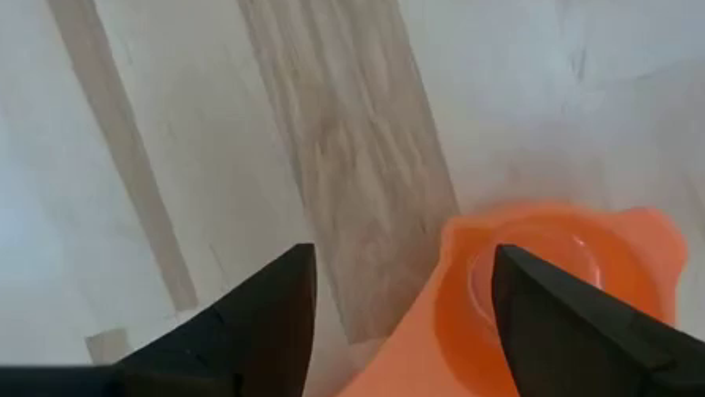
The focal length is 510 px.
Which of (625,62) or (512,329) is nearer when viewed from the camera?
(512,329)

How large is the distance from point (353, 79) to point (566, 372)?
104 mm

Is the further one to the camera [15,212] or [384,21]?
[15,212]

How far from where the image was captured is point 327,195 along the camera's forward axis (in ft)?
0.523

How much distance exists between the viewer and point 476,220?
0.509 ft

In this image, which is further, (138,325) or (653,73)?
(138,325)

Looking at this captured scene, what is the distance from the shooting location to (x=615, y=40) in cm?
14.4

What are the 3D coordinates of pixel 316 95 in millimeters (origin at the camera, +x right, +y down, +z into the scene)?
(-11, -31, 155)

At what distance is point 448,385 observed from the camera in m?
0.161

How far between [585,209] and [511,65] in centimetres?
4.8

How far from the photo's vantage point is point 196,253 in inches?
6.56

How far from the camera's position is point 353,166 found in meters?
0.157

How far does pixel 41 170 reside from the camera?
167 millimetres

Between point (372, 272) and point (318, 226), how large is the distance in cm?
2.2

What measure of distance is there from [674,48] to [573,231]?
60 mm

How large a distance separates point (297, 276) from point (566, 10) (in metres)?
0.112

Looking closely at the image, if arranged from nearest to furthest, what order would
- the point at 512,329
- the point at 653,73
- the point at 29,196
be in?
the point at 512,329
the point at 653,73
the point at 29,196

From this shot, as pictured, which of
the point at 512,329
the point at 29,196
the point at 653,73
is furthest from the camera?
the point at 29,196

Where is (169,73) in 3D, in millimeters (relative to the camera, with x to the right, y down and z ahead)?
(-56, -39, 158)

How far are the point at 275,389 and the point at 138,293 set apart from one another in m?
0.113

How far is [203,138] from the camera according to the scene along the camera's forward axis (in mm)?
160

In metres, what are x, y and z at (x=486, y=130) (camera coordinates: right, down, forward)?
(0.040, -0.020, 0.151)

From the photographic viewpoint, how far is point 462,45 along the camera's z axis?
148 mm
